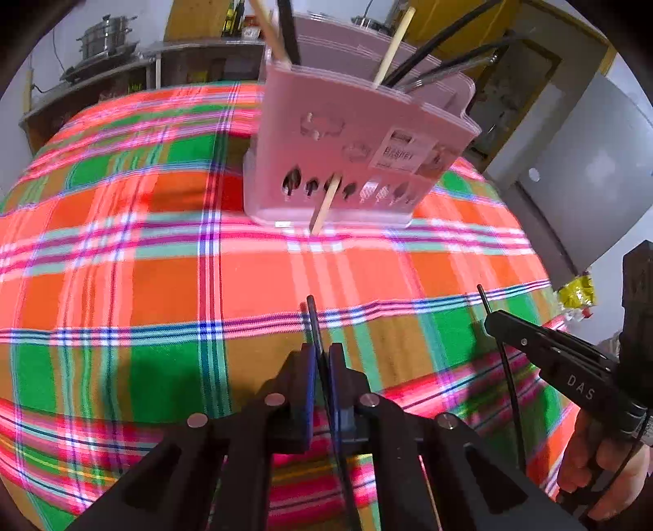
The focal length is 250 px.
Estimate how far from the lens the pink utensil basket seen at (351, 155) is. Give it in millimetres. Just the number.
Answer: 136
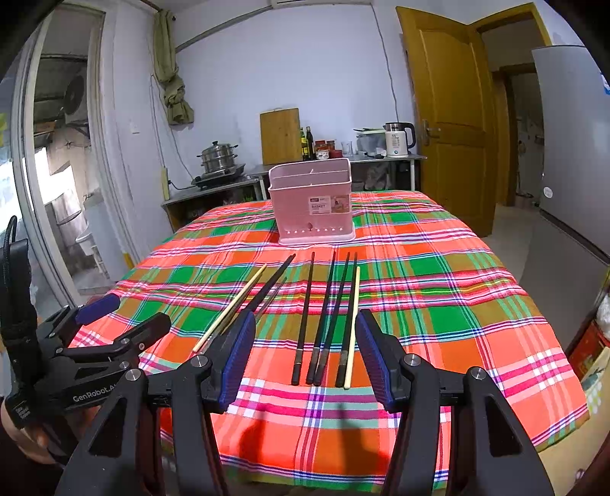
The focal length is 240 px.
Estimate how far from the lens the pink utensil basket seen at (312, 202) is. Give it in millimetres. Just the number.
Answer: 401
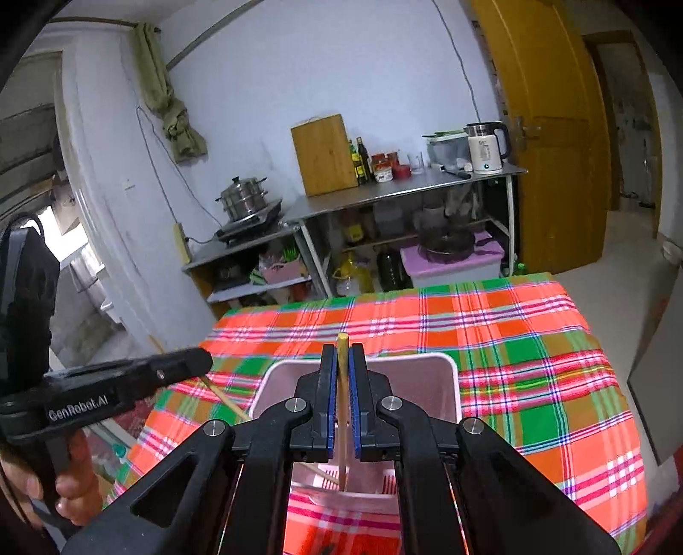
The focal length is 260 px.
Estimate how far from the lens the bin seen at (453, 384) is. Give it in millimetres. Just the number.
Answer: 152
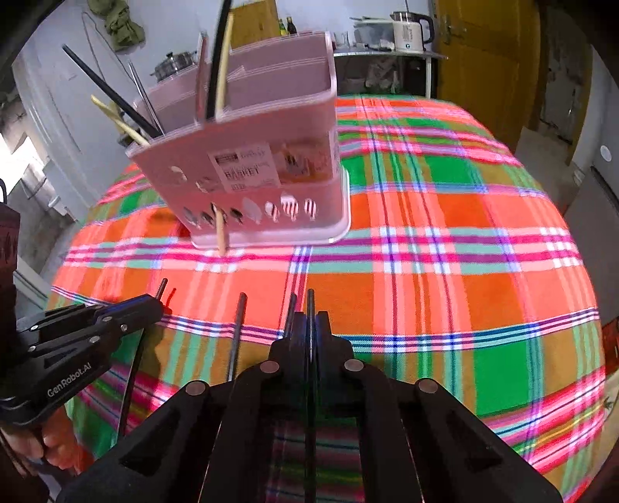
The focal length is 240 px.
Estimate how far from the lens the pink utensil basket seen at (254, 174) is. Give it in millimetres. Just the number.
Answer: 135
